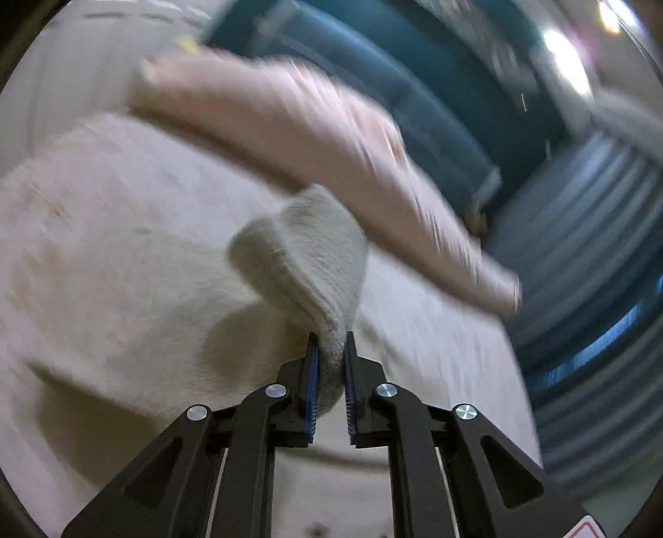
### Find the distance between the surface at [537, 333] and the camera.
Options: 32.1 cm | 16.5 cm | 62.5 cm | 121.7 cm
121.7 cm

### If you measured straight from the surface at [180, 282] to the surface at [478, 92] with a ruler, what would you get?
Options: 185.8 cm | 103.5 cm
185.8 cm

### How far back from the lens is the surface at [204, 87]?
Options: 152.0 cm | 37.6 cm | 75.6 cm
37.6 cm

### How far does the surface at [180, 282] lie from the point of view of this shot?
Options: 24.9 cm | 38.5 cm | 59.5 cm
24.9 cm

### Does the camera see the surface at [509, 418] at a greater distance than the surface at [490, 279]?
Options: Yes | No
No

### Please report the distance between the lens and the surface at [475, 134].
Options: 131.5 cm | 266.0 cm
131.5 cm

### From the camera, how far is the surface at [478, 92]?
Options: 112.4 cm | 23.9 cm | 243.8 cm | 51.8 cm
112.4 cm

### Give me the direct distance from the surface at [204, 87] to the surface at [537, 333].
Options: 56.7 cm | 194.0 cm | 104.9 cm | 30.6 cm
194.0 cm

